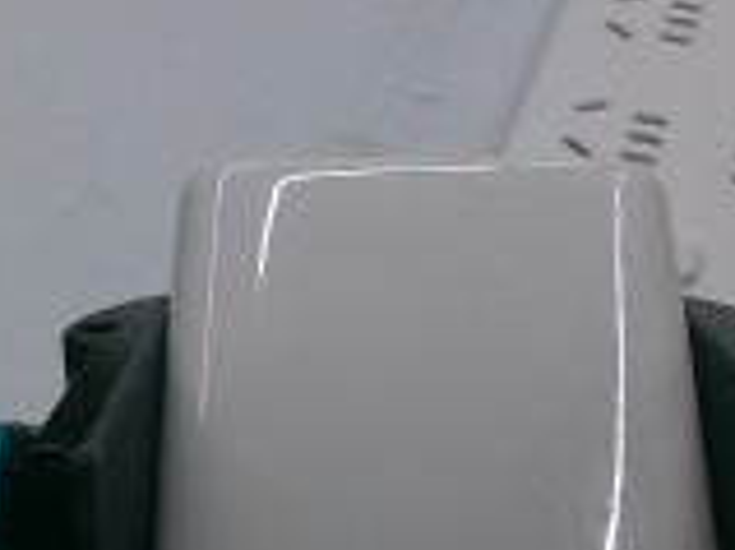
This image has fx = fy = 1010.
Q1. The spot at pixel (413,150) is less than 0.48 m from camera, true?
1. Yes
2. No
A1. 1

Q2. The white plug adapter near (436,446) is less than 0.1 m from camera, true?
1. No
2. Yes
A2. 2

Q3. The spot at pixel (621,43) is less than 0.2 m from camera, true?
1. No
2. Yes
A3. 1

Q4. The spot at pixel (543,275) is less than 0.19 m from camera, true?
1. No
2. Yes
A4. 2

